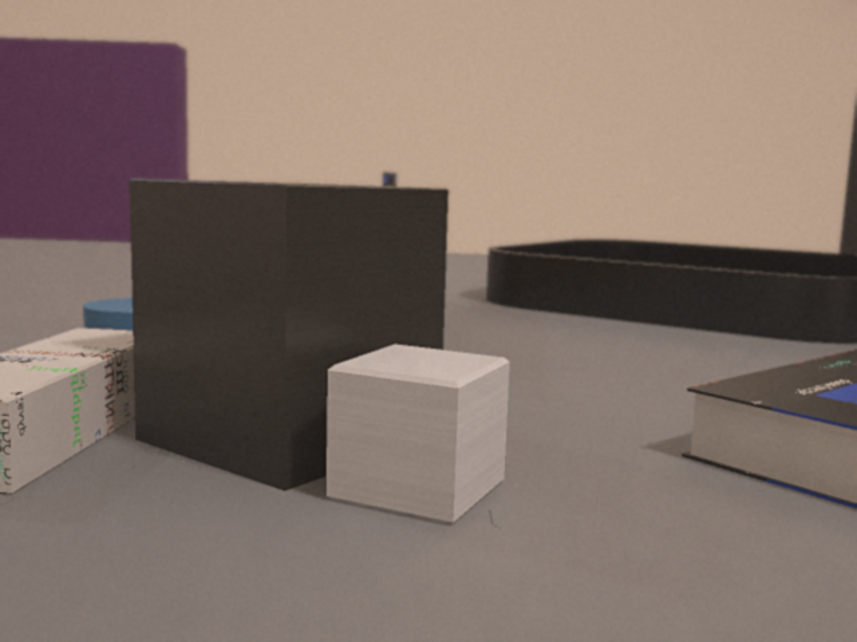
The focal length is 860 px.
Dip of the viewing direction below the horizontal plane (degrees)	9
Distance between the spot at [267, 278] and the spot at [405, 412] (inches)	2
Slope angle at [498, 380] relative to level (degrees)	90
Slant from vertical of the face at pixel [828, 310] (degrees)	0
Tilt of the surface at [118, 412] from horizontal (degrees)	90
